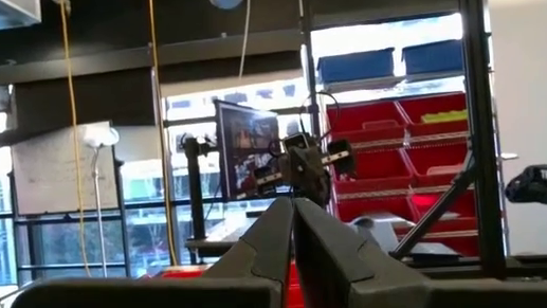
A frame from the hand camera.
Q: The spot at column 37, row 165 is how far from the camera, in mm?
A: ~3446mm
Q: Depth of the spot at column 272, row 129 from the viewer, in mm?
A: ~1817mm
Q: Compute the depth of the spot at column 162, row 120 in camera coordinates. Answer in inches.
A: ~133.8in
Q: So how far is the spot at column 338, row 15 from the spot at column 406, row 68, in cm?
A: ~74.4cm
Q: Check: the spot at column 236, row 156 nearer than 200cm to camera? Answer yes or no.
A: Yes
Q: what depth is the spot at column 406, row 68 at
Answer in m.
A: ~2.947m
